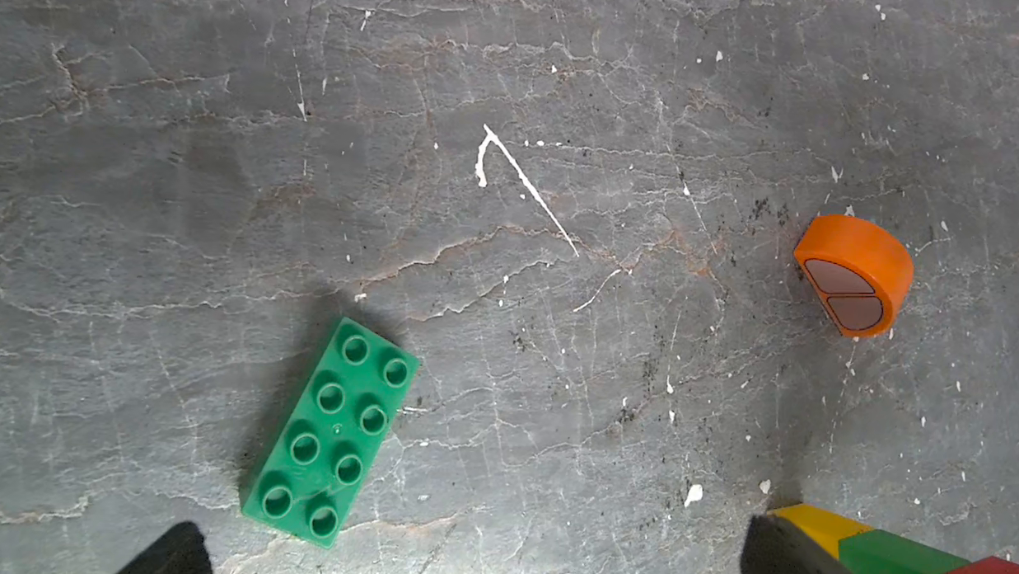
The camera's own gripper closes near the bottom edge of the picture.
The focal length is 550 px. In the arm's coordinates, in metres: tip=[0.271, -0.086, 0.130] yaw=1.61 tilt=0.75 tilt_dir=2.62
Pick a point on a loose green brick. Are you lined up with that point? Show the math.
Loose green brick: at (329, 429)
Going straight down, the gripper lands at: (352, 452)
Gap right in the picture ≈ -0.007 m
Gap up in the picture ≈ 0.007 m
Picture right, in the arm's axes = (cos(yaw), sin(yaw)) = (cos(1.61), sin(1.61)) = (-0.039, 0.999)
Picture up, in the arm's axes = (-sin(yaw), cos(yaw)) = (-0.999, -0.039)
Move = gap right * picture right + gap up * picture up = -0.007 * (-0.039, 0.999) + 0.007 * (-0.999, -0.039) = (-0.007, -0.007) m
Goal = tip + move = (0.271, -0.086) + (-0.007, -0.007) = (0.264, -0.093) m
Distance to move = sqrt((-0.007)^2 + (-0.007)^2) = 0.010 m
Lined up (within 0.02 m)? 0.010 < 0.02, so yes
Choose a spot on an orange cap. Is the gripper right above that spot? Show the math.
Orange cap: at (855, 276)
Going straight down, the gripper lands at: (352, 452)
Gap right in the picture ≈ 0.270 m
Gap up in the picture ≈ 0.063 m
Picture right, in the arm's axes = (cos(yaw), sin(yaw)) = (cos(1.61), sin(1.61)) = (-0.039, 0.999)
Picture up, in the arm's axes = (-sin(yaw), cos(yaw)) = (-0.999, -0.039)
Move = gap right * picture right + gap up * picture up = 0.270 * (-0.039, 0.999) + 0.063 * (-0.999, -0.039) = (-0.073, 0.267) m
Goal = tip + move = (0.271, -0.086) + (-0.073, 0.267) = (0.198, 0.181) m
Distance to move = sqrt((-0.073)^2 + 0.267^2) = 0.277 m
Lined up (within 0.02 m)? 0.277 >= 0.02, so no
